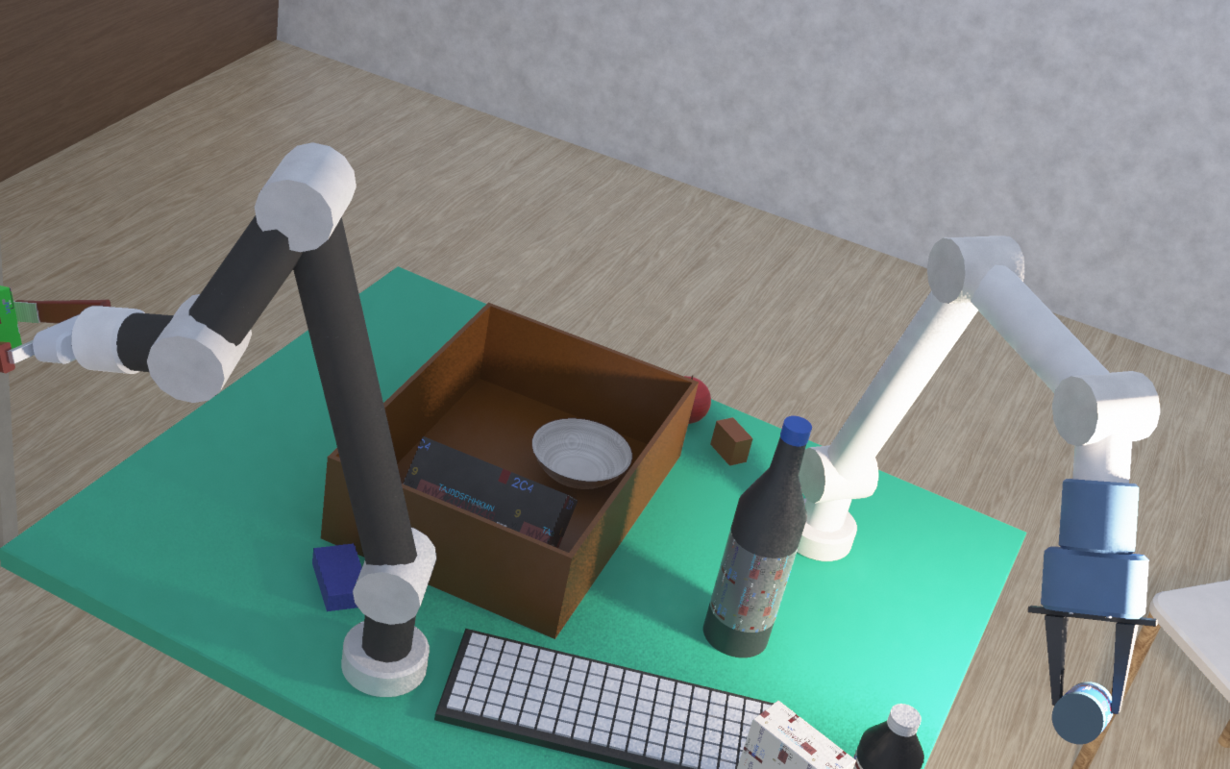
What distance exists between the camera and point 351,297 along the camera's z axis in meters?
1.364

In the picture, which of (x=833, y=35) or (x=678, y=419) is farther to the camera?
(x=833, y=35)

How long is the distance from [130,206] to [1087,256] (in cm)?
264.3

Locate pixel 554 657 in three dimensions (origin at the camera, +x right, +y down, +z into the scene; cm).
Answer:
(-6.5, 29.4, 166.4)

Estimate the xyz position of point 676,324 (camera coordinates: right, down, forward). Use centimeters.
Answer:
(16.4, -15.9, 407.8)

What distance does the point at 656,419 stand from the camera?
2003 millimetres

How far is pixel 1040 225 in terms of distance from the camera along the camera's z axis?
4.382 m

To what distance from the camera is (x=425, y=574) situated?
1.538m

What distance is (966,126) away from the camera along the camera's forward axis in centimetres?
432.9

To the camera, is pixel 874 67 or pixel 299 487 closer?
pixel 299 487

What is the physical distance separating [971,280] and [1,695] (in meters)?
1.938

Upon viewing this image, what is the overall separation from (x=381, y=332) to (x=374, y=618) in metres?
0.681

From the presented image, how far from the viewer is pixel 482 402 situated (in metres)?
2.041

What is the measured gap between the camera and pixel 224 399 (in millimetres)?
1955

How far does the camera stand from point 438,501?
1.677 meters

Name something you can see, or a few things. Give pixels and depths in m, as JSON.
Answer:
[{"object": "bottle", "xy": [1082, 712], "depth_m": 1.406}, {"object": "box", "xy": [336, 575], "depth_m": 1.693}]

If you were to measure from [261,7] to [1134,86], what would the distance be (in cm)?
269.0

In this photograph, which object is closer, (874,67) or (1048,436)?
(1048,436)
